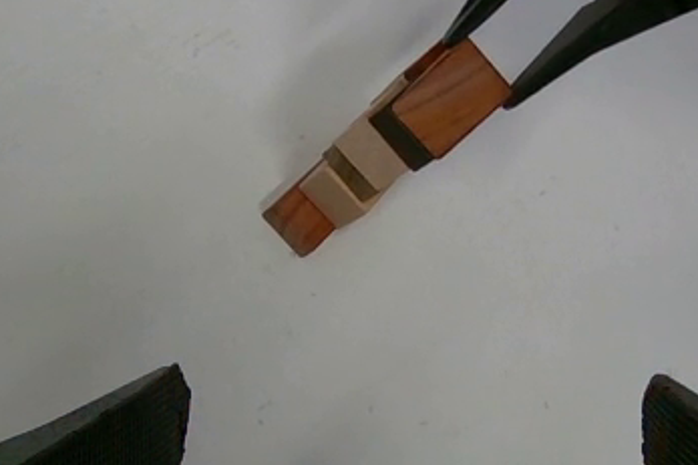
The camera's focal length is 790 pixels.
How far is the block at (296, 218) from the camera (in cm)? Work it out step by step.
Actual size ≈ 2.8 cm
Opposite edges: (279, 200), (318, 243)
Size in the image = √((318 - 279)² + (243 - 200)²) = 58 px
Depth = focal length × actual size / size in the image = 790 × 2.8 / 58 = 38.1 cm
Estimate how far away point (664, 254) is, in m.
0.568
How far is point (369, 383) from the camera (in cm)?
40.6
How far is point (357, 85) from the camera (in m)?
0.441
